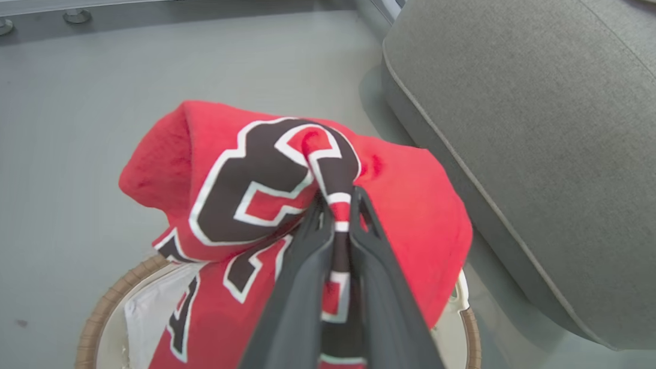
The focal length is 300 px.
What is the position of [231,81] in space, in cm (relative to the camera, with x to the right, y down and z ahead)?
(-16.4, -17.5, 49.4)

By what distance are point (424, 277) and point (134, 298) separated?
21.4cm

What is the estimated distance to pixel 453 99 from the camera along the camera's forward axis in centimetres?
38.7

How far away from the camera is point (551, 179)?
1.067 feet

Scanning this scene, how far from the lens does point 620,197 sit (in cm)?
28.1

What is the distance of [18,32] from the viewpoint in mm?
412

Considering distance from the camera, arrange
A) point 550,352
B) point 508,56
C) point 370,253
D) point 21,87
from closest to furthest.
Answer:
point 370,253, point 508,56, point 21,87, point 550,352

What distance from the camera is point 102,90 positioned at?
417 mm

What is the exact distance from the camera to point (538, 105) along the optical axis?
310 mm

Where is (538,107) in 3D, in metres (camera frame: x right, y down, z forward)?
(0.231, -0.085, 0.310)

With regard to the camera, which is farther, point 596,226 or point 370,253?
point 596,226

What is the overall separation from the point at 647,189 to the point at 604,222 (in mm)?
51

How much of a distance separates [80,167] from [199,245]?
1.243 ft

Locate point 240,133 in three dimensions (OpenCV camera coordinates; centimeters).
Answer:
(-2.7, -1.6, 9.2)

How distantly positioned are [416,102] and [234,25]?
0.379 metres

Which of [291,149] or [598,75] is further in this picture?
[598,75]

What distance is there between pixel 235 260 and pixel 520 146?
359 mm

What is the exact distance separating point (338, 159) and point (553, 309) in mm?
476

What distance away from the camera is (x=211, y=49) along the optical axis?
0.510 m

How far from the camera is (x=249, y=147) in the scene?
8.9 centimetres

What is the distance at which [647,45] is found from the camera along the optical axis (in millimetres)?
256

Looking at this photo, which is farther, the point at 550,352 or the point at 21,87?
the point at 550,352

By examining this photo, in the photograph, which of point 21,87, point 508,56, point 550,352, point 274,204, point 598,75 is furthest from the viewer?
point 550,352
